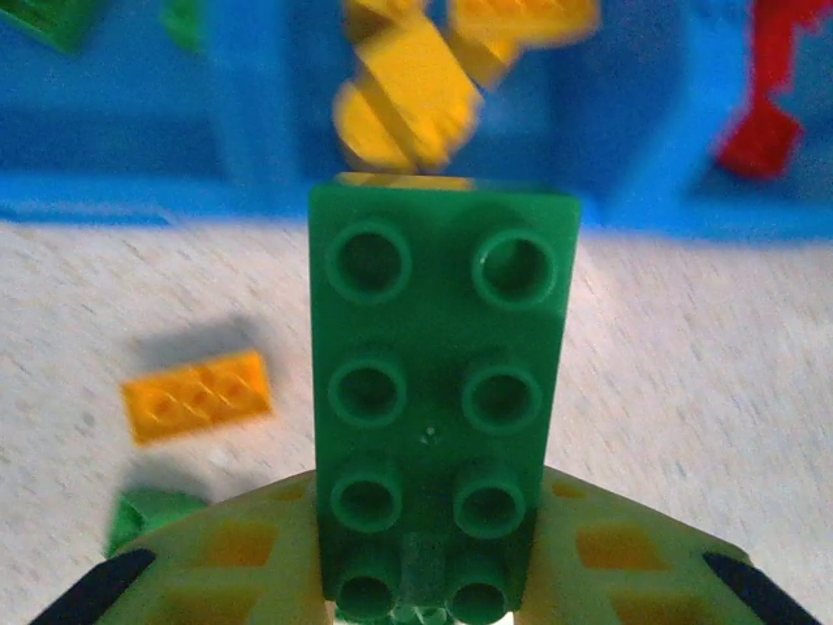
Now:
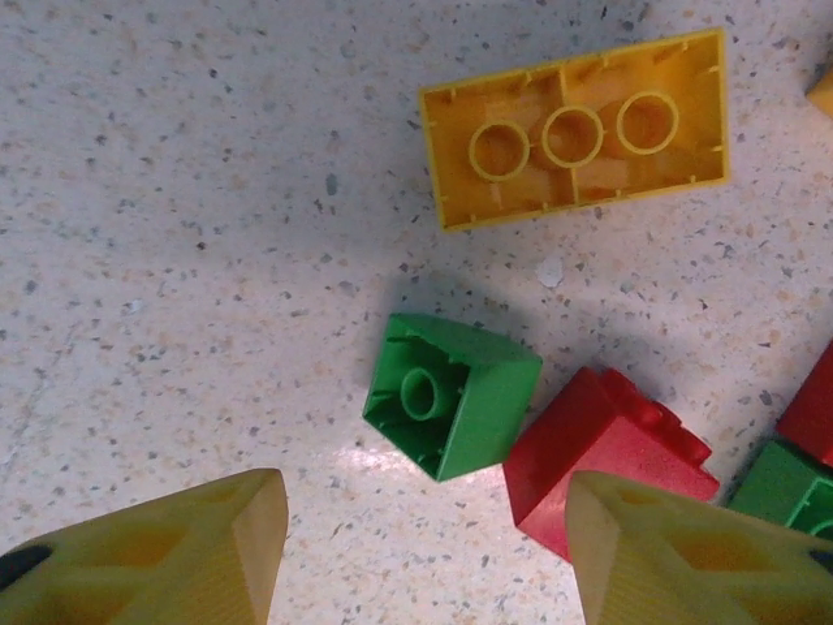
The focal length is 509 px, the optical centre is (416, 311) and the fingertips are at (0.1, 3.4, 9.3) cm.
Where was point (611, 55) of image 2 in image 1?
[213, 368]
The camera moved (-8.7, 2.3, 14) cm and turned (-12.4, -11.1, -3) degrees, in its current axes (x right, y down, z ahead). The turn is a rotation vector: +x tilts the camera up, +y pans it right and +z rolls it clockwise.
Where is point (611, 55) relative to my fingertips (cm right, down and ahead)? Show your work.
Same point in image 1: (213, 368)
Lens distortion: small
Corrected for the turn = (213, 368) rotated by (12.4, 11.1, 3) degrees = (321, 249)
Parallax in x = 321 - 611 = -290 px
Pixels from centre = 321 - 416 = -95 px
Depth = (focal length · move right - pixels from centre · move ahead) / parallax = (509 · (-8.7) - (-95) · 14) / (-290) = (-4428.3 - (-1330)) / (-290) = -3098.3 / (-290) = 10.7 cm
Right of the camera = (x - centre x) · depth / focal length = (611 - 416) · 10.7 / 509 = 4.1 cm
Down from the camera = (y - centre y) · depth / focal length = (55 - 311) · 10.7 / 509 = -5.4 cm
Offset = (right, down, depth) - fingertips = (4.1, -5.4, 10.7) - (0.1, 3.4, 9.3) = (4.0, -8.8, 1.4) cm
Between the fingers? no
